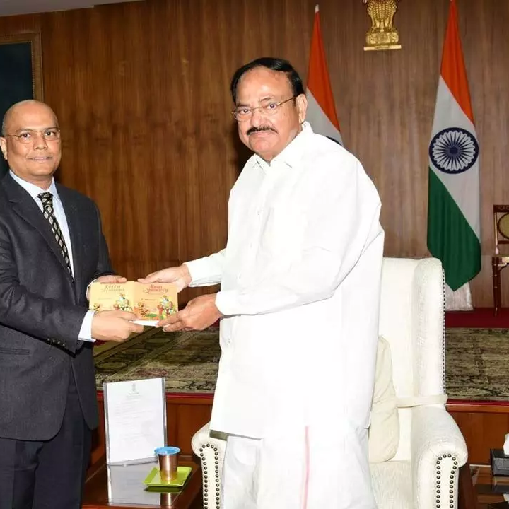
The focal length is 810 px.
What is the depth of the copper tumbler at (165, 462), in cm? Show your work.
Endpoints: (167, 446), (167, 482)
Real size ~ 12.2 cm
Size in pixels = 482 - 446 = 36 px
Depth = focal length * real size / size in pixels = 810 * 12.2 / 36 = 274.5 cm
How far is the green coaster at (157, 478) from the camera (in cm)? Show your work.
Endpoints: (146, 476), (189, 476)
Real size ~ 14.6 cm
Size in pixels = 189 - 146 = 43 px
Depth = focal length * real size / size in pixels = 810 * 14.6 / 43 = 275.0 cm
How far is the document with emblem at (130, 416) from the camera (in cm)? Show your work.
Endpoints: (134, 380), (134, 464)
Real size ~ 30.1 cm
Size in pixels = 464 - 380 = 84 px
Depth = focal length * real size / size in pixels = 810 * 30.1 / 84 = 290.2 cm
